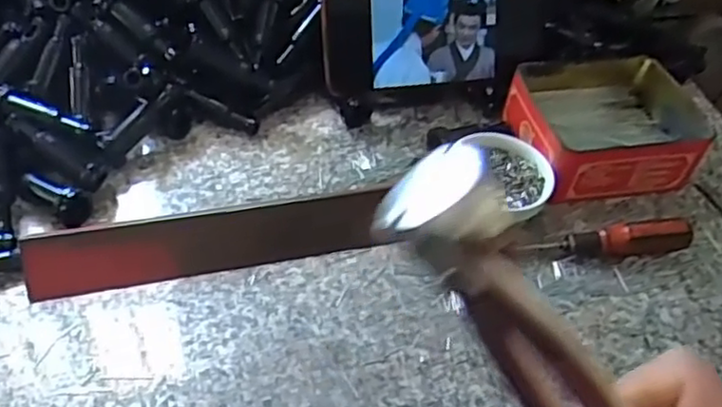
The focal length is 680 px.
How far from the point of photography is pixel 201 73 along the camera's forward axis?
510 mm

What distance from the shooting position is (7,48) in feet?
1.496

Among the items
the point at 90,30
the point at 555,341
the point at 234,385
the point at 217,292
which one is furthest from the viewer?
the point at 90,30

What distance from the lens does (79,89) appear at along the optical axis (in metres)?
0.469

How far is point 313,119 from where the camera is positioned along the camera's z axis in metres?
0.521

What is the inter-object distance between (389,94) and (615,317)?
237 mm

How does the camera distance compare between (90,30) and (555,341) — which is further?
(90,30)

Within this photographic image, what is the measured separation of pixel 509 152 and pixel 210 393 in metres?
0.262

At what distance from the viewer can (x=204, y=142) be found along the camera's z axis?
0.490m

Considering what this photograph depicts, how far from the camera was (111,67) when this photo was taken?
47.8 centimetres

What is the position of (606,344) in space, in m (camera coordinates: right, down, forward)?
(0.147, 0.085, 0.405)

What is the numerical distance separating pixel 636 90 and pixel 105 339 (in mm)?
439

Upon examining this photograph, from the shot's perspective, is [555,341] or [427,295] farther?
[427,295]

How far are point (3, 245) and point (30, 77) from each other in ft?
0.421

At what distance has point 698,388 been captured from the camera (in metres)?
0.190

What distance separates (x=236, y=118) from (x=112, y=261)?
141mm

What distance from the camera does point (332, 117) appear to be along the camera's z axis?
0.523 metres

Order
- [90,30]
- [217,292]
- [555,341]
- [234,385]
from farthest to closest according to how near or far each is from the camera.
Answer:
1. [90,30]
2. [217,292]
3. [234,385]
4. [555,341]

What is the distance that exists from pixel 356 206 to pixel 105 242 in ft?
0.530

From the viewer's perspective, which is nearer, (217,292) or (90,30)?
(217,292)

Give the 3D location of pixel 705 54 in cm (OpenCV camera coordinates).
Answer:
(32.4, -14.0, 63.9)

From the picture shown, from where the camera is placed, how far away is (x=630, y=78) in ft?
1.811

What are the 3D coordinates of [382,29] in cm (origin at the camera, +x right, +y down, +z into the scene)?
(1.5, -12.6, 49.5)
